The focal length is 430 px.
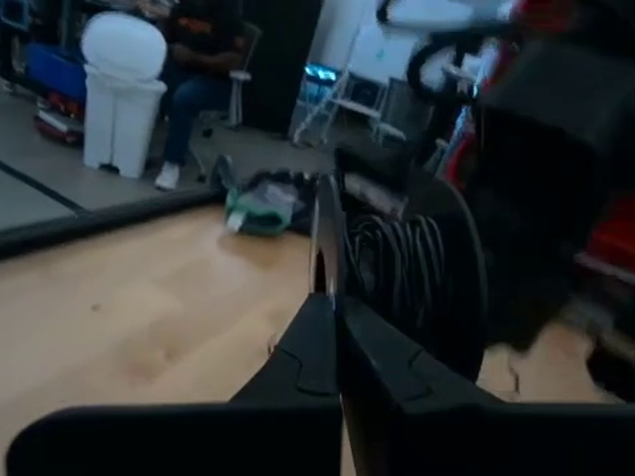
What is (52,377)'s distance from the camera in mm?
245

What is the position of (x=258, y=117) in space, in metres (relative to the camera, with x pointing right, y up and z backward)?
(-0.628, 1.283, -4.526)

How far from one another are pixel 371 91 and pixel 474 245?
4930mm

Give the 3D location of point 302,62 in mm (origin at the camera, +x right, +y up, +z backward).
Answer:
(-166, 1862, -4551)

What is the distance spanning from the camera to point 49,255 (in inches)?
13.86

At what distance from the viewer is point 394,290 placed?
0.434 ft

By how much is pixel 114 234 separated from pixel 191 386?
21.3 cm

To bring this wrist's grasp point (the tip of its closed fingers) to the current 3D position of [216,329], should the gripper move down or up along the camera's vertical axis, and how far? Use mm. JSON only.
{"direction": "down", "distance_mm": 53}

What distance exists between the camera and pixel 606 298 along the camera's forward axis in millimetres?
173

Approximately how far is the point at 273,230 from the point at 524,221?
1.165 ft

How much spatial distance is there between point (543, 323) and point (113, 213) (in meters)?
0.39

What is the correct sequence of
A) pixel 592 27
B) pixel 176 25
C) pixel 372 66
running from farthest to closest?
pixel 372 66, pixel 176 25, pixel 592 27

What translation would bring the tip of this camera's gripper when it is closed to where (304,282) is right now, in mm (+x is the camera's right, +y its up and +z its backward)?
(-19, -27, -342)

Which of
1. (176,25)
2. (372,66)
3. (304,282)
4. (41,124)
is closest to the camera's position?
(304,282)

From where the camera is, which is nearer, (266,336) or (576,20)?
(576,20)

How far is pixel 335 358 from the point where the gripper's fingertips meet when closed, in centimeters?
3.8

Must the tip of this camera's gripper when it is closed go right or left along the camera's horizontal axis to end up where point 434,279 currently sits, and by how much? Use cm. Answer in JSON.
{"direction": "right", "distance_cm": 3.1}

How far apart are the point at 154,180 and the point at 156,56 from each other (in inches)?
30.60

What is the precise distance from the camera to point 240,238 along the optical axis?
0.50m

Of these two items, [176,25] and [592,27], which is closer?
[592,27]

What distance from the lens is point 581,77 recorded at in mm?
155

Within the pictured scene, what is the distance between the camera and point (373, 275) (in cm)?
13.5

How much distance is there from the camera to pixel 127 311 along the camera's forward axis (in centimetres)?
32.1

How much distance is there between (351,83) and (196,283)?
4.77 meters

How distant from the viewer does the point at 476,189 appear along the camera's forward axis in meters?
0.20

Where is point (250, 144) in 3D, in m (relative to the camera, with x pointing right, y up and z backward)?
(-0.638, 0.886, -4.054)

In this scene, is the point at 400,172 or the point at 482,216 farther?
the point at 400,172
